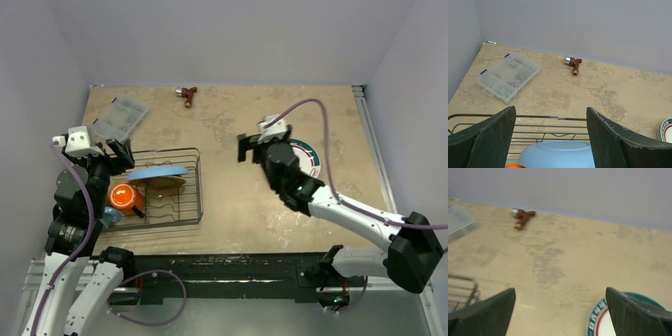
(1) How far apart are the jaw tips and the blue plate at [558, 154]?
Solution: approximately 157 millimeters
